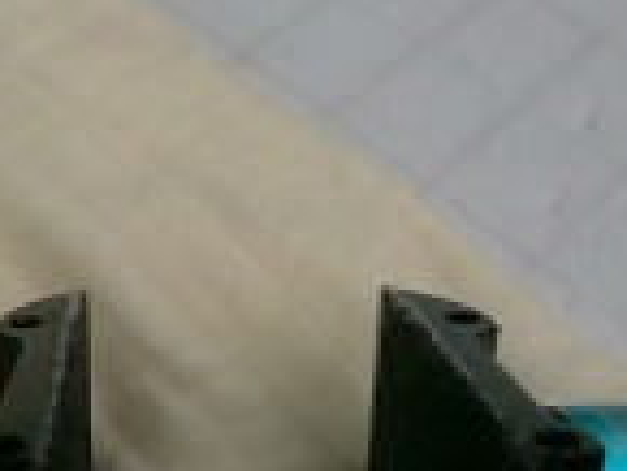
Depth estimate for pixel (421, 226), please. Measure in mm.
It's about 144 millimeters away.
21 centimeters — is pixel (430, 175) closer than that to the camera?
Yep
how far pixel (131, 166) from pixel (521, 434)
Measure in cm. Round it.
I get 8 centimeters.
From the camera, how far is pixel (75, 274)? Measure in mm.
It's 114 millimeters away.
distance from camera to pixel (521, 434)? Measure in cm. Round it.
About 7 centimeters.
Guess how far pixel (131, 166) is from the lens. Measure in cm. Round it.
Roughly 14 centimeters from the viewpoint.
